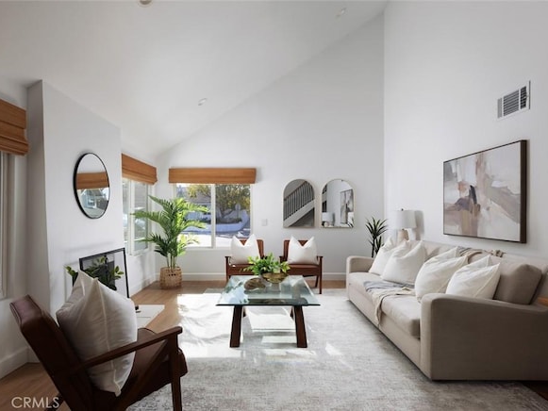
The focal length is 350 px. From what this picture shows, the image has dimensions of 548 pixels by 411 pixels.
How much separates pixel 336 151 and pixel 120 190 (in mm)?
3749

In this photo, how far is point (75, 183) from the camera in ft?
11.1

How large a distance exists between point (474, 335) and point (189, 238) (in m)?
4.87

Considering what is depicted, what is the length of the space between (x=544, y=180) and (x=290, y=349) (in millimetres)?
2509

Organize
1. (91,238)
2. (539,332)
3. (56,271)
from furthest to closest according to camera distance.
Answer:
(91,238) → (56,271) → (539,332)

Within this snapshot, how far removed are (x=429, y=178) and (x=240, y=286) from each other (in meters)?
2.80

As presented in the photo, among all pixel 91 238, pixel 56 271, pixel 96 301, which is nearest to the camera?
pixel 96 301

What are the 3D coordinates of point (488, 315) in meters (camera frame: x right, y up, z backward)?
(1.51, -0.78, -2.49)

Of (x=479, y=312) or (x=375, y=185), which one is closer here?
(x=479, y=312)

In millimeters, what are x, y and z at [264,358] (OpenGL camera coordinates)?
(-81, -1291, -2917)

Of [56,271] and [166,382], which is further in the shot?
[56,271]

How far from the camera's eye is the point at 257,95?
6.35 metres

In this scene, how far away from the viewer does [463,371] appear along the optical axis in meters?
2.50

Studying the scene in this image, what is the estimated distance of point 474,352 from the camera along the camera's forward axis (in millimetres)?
2495

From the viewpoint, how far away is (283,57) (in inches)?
219

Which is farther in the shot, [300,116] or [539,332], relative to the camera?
[300,116]

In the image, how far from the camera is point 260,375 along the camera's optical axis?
262cm

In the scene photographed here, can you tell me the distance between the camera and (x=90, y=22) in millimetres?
2647

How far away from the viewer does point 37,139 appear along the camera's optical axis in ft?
9.50

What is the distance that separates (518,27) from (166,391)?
4.03m

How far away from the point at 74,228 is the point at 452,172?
13.4 ft

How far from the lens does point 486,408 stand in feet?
7.28

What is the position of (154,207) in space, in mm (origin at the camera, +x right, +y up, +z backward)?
(-2163, -42, -6197)
